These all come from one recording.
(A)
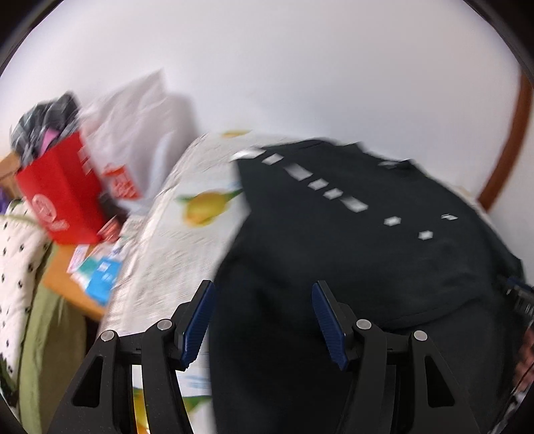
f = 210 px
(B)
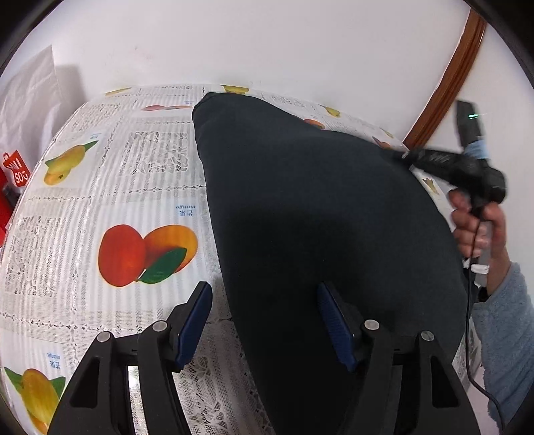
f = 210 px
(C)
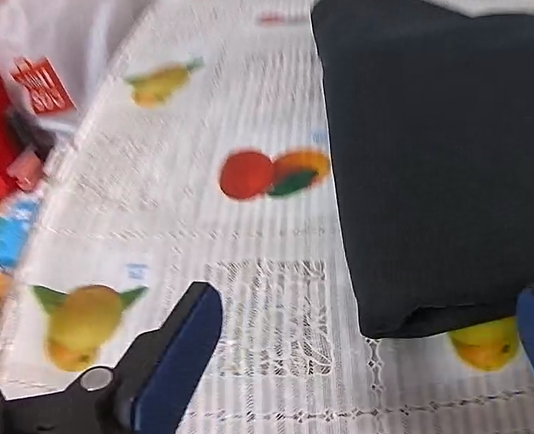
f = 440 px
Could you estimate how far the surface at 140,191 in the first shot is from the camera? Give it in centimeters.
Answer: 38.7 cm
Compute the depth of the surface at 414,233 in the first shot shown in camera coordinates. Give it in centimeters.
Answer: 24.4 cm
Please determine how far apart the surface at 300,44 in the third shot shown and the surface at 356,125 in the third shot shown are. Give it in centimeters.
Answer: 18.2 cm
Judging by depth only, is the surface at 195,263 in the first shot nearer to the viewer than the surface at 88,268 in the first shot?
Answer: yes
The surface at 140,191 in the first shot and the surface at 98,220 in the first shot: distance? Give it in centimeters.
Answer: 14.4 cm
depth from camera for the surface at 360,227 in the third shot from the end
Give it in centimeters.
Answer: 23.4 cm
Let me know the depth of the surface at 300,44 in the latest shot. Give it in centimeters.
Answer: 44.5 cm
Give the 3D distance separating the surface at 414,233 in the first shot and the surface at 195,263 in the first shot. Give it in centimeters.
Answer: 29.9 cm
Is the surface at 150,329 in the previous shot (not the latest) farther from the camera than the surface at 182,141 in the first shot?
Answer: no
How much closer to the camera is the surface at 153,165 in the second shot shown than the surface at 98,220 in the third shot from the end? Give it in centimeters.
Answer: 19.4 cm
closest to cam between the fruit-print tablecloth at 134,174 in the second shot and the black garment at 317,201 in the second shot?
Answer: the black garment
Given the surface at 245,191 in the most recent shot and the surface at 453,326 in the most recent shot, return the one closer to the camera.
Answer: the surface at 453,326 in the most recent shot
